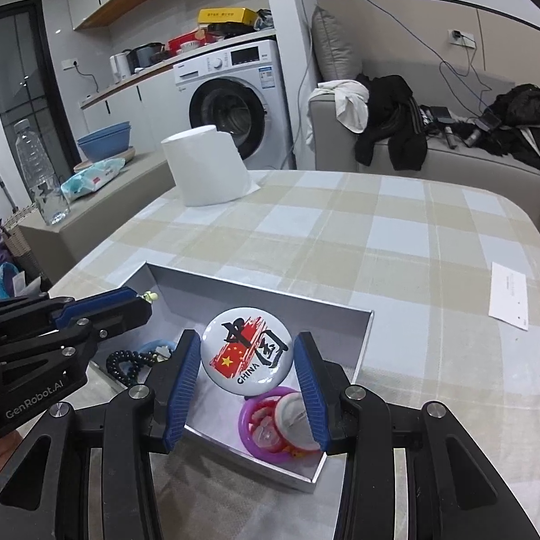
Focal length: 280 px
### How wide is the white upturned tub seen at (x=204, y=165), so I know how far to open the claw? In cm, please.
11.7

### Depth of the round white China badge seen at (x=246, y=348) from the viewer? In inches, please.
4.7

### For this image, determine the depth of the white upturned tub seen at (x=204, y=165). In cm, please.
41.2

